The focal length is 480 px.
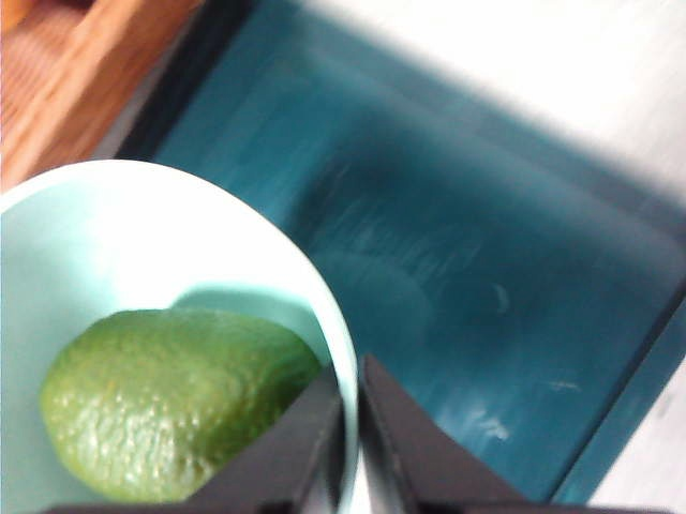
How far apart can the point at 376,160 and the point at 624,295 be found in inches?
4.69

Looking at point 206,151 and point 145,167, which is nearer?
point 145,167

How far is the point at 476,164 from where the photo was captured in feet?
0.704

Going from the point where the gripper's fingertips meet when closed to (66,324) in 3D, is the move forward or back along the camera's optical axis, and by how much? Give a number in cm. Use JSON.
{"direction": "forward", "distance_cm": 2.1}

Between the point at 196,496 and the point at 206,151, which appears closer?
the point at 196,496

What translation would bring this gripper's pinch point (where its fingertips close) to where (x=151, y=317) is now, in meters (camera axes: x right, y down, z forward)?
(-0.054, -0.013, 0.006)

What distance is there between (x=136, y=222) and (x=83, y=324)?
4.2cm

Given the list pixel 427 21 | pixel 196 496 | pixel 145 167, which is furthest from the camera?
pixel 427 21

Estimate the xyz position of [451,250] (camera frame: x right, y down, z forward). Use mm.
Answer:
(44, -2, 214)

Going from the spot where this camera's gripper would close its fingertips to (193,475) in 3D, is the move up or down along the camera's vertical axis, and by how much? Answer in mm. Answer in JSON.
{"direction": "down", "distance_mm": 21}

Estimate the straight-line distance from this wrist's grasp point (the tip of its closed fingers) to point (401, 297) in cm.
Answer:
9.7

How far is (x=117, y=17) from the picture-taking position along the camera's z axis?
0.191m

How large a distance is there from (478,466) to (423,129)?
173 millimetres

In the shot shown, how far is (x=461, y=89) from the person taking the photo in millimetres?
219

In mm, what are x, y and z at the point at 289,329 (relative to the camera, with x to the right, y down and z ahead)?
(-17, 21, 134)

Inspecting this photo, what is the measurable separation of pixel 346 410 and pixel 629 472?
160mm

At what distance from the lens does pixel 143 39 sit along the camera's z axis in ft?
0.712

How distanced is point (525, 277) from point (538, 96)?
80 mm

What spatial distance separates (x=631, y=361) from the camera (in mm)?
195

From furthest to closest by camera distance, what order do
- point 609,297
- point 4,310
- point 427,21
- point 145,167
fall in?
1. point 427,21
2. point 609,297
3. point 4,310
4. point 145,167

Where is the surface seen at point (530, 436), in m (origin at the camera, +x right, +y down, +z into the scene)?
(0.074, 0.075, 0.201)

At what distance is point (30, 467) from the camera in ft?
0.452

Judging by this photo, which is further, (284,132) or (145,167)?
(284,132)

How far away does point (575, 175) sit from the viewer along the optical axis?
205 millimetres

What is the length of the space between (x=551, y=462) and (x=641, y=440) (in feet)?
0.121

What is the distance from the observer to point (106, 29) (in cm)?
19.2

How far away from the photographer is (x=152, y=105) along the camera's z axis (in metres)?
0.250
